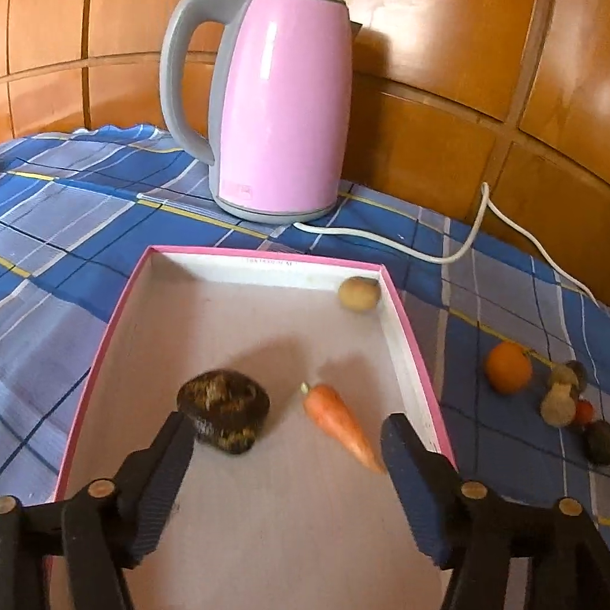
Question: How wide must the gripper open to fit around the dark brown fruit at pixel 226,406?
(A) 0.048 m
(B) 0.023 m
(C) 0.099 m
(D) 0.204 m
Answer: (A) 0.048 m

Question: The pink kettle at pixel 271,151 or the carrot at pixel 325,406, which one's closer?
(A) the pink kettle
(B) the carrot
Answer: (B) the carrot

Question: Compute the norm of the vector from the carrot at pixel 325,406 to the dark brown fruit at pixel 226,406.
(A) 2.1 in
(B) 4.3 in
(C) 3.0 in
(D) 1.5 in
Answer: (A) 2.1 in

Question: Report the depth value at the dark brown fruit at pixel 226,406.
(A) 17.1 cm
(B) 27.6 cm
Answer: (A) 17.1 cm

